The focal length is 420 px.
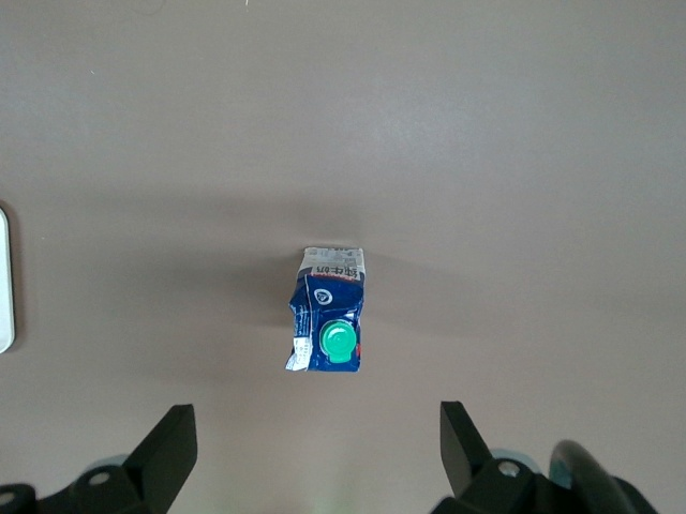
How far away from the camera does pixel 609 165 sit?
0.520 meters

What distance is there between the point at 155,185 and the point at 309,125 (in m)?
0.210

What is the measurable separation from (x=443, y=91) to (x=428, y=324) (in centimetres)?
30.2

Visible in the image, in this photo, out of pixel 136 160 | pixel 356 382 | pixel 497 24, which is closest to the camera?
pixel 497 24

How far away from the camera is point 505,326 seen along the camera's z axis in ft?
1.870

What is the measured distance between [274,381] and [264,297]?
0.128 m

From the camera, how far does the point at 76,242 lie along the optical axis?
0.544 meters

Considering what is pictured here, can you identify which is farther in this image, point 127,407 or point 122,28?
point 127,407

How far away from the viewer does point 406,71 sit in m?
0.496

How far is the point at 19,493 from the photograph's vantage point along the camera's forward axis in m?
0.097

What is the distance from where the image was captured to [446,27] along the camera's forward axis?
0.484 m

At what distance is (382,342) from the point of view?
22.69 inches

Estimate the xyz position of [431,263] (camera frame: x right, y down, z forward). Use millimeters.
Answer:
(114, 7, 550)

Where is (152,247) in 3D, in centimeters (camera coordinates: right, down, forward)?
(-25.5, -1.4, 54.6)

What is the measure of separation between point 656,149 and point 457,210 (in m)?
0.258

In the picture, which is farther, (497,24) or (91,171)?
(91,171)

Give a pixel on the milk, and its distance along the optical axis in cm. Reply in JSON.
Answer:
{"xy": [328, 311], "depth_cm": 36.2}

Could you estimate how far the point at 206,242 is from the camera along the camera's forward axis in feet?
1.786
